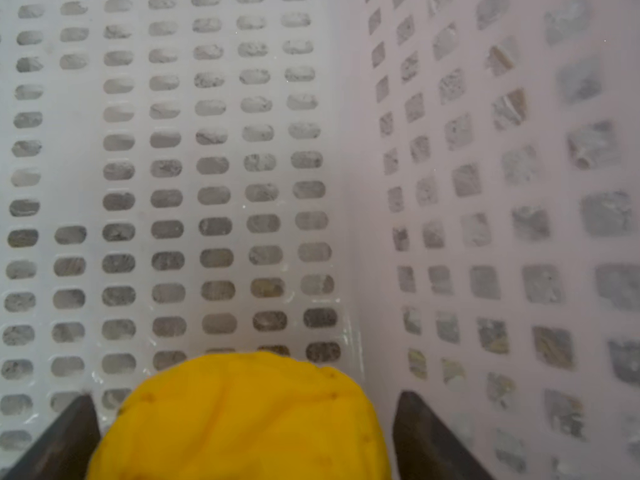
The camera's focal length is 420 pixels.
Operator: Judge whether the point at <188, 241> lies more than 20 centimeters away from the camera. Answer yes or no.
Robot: No.
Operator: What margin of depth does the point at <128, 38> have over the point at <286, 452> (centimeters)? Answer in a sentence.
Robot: The point at <128, 38> is farther by 4.6 centimeters.
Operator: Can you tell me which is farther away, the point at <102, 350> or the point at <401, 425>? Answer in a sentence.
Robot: I'd go with the point at <102, 350>.
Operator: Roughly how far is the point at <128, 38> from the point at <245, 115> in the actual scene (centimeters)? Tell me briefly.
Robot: roughly 4.9 centimeters
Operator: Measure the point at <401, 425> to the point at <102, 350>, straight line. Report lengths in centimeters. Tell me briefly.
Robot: roughly 8.9 centimeters
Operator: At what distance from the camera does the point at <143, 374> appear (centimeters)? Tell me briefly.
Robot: Estimated at 13.1 centimeters.
